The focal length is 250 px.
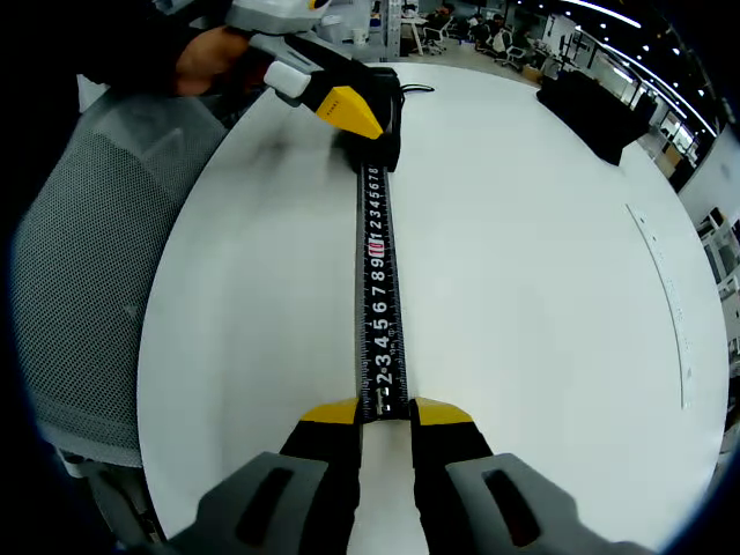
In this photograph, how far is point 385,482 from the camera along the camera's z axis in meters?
0.104

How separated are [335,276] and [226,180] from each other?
0.589ft

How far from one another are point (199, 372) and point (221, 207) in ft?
0.494

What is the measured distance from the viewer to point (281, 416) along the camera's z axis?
0.120 metres

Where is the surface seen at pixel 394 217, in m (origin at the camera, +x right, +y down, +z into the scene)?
(0.012, -0.048, 0.177)

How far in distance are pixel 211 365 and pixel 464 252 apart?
0.633 ft

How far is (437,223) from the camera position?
0.175 m

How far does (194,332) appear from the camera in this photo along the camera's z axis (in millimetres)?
141

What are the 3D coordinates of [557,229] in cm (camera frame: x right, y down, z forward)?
(16.2, -4.9, 17.6)

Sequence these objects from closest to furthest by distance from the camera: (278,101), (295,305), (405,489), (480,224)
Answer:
(405,489) → (295,305) → (480,224) → (278,101)

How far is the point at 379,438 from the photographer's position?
4.54 inches

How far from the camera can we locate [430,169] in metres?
0.202

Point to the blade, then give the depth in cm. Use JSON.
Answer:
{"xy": [380, 289], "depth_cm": 13.9}

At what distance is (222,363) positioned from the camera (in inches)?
5.20

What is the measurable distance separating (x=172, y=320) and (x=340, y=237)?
15.4cm

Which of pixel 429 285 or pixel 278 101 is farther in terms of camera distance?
pixel 278 101

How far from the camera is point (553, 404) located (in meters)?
0.118

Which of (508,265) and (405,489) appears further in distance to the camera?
(508,265)
